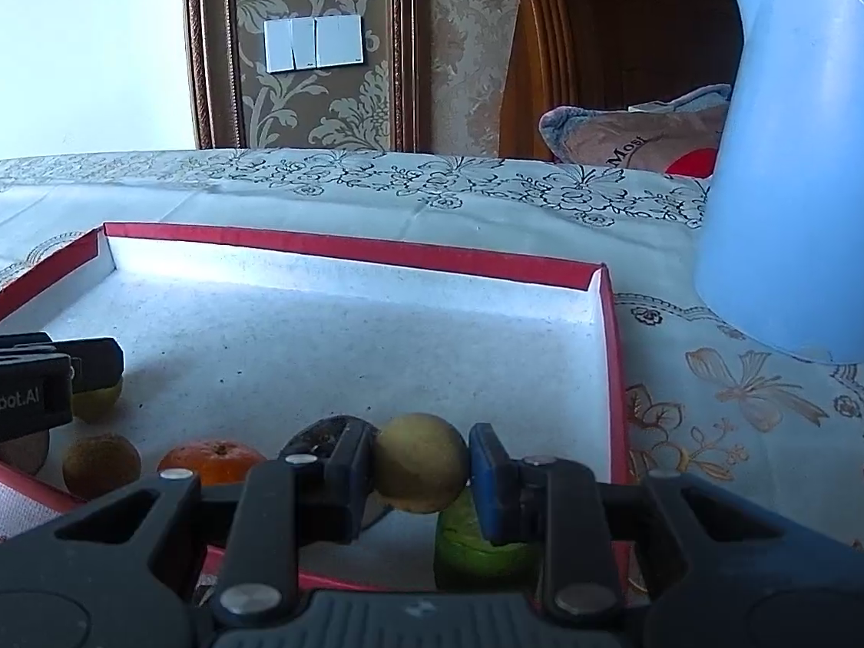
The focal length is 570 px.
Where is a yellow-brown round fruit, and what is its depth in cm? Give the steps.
Pixel: (420, 458)
Edges: (421, 414), (421, 512)
Span in pixels = 512 − 414 = 98 px
Actual span ≈ 2.4 cm
Depth = focal length × actual span ÷ span in pixels = 570 × 2.4 ÷ 98 = 14.0 cm
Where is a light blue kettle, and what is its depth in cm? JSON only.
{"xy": [817, 229], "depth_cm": 24.7}
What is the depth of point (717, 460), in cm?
20.6
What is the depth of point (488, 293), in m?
0.29
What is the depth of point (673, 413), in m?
0.23
